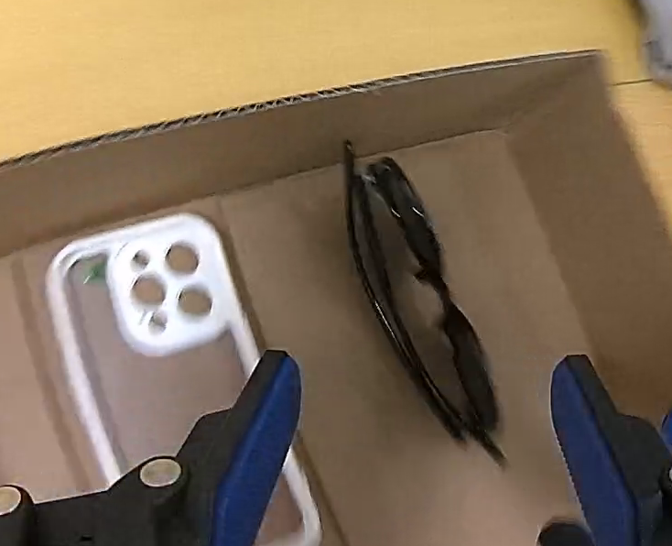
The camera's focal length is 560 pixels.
> Depth to the spot at pixel [509, 230], please. Measure in centimeters. Tell me briefly.
It's 29 cm away.
> Depth of the spot at pixel [357, 64] from the viewer, in centimeters? Tell me briefly.
It's 29 cm away.
> Tell me the distance between the camera and the spot at pixel [516, 420]. Measure in centimeters. Tell me briefly.
The depth is 26 cm.
> How far away from the viewer does the spot at pixel [156, 487] sit, in centimeters? Tell me briefly.
Depth: 8 cm.
